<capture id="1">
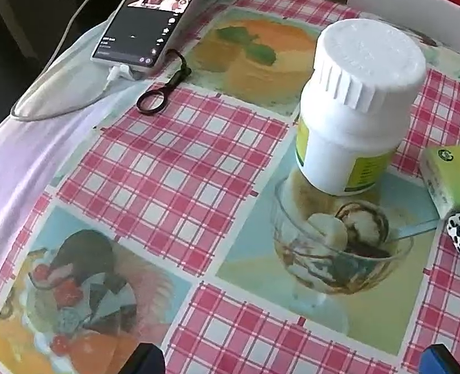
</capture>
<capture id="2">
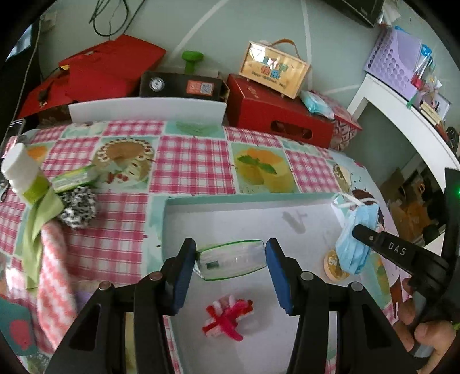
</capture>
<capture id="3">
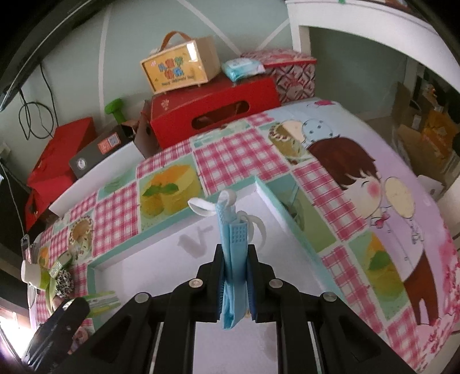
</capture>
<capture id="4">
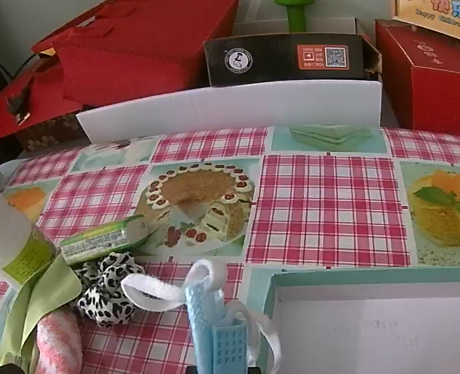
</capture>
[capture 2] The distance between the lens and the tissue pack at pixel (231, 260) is 0.113 meters.
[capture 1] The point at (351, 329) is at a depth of 0.172 meters.
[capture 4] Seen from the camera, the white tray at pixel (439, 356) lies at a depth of 0.170 meters.
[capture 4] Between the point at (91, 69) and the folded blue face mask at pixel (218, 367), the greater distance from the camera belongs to the point at (91, 69).
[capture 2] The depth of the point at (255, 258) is 0.115 meters.
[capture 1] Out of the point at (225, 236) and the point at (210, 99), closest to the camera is the point at (225, 236).
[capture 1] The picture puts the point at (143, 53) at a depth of 0.291 meters.
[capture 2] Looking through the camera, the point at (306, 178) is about 0.330 meters away.
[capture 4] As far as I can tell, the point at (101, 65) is 0.435 meters from the camera.
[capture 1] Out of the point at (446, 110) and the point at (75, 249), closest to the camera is the point at (75, 249).
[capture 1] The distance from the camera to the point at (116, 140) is 0.254 meters.
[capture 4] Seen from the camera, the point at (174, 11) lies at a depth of 0.504 meters.
